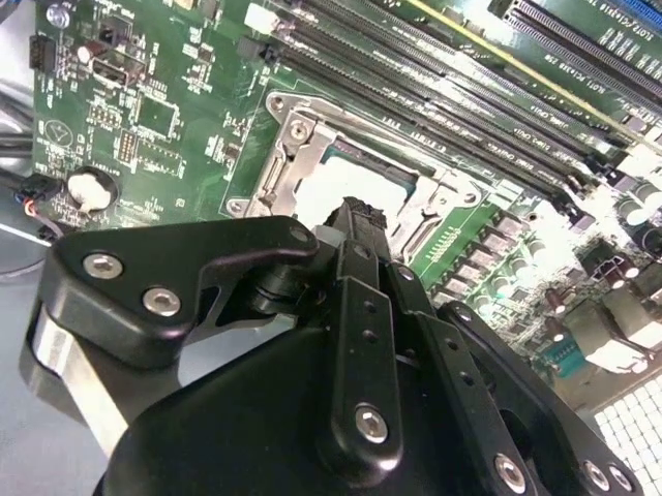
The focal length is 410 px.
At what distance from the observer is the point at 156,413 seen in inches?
2.22

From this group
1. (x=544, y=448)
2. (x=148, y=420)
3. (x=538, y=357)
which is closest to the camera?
(x=148, y=420)

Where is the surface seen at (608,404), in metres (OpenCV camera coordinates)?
(0.144, 0.082, 0.209)

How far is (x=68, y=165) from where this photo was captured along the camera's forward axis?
0.193 meters

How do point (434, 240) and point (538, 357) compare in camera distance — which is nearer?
point (434, 240)

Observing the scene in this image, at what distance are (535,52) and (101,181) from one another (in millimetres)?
191

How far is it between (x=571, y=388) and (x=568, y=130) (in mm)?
150

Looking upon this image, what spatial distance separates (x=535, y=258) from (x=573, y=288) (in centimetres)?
3.8

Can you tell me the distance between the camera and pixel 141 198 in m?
0.201

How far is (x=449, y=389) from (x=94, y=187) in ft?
0.602

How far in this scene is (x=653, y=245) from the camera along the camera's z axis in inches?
6.97

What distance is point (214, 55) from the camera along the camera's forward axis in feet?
0.520

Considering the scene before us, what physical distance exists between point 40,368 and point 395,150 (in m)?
0.142

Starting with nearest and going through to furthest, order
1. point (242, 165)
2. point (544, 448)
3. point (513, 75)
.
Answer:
point (544, 448) → point (513, 75) → point (242, 165)

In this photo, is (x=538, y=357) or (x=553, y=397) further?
(x=538, y=357)

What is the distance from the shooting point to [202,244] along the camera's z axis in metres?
0.087

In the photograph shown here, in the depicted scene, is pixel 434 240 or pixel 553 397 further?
pixel 434 240

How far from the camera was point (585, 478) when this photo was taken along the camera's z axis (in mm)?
75

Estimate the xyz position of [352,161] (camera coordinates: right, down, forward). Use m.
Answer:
(0.010, -0.036, 0.173)

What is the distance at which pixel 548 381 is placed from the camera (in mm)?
242

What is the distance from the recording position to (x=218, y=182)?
192 millimetres

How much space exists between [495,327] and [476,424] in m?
0.177

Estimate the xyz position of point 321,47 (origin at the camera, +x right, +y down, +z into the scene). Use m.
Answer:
(-0.003, -0.074, 0.152)
